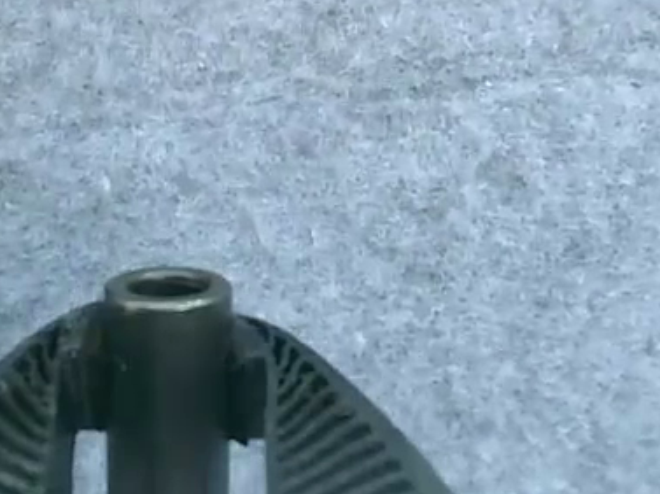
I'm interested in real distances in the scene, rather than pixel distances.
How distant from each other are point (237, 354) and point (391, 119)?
78mm

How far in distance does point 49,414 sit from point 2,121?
97 mm

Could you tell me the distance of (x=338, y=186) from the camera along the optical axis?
0.172 m

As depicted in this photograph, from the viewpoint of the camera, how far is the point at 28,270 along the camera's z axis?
0.165 meters

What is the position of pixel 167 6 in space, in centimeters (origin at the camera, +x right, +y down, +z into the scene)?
(-3.9, -5.7, 18.3)

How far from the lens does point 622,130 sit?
0.177 meters

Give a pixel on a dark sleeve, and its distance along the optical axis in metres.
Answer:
[168, 384], 0.114 metres

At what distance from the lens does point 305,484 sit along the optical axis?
0.093 metres

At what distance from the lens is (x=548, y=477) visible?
0.158 m

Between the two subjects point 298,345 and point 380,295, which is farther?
point 380,295

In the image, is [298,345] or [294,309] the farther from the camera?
[294,309]

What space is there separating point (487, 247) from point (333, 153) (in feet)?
0.126

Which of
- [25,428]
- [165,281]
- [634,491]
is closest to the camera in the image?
[25,428]

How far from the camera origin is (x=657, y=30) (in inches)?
7.25

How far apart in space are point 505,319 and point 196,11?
0.323 ft

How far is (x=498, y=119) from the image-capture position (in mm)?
177

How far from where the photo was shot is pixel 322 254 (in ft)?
0.551

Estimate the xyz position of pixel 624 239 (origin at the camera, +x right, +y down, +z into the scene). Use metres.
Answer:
(0.061, -0.002, 0.171)
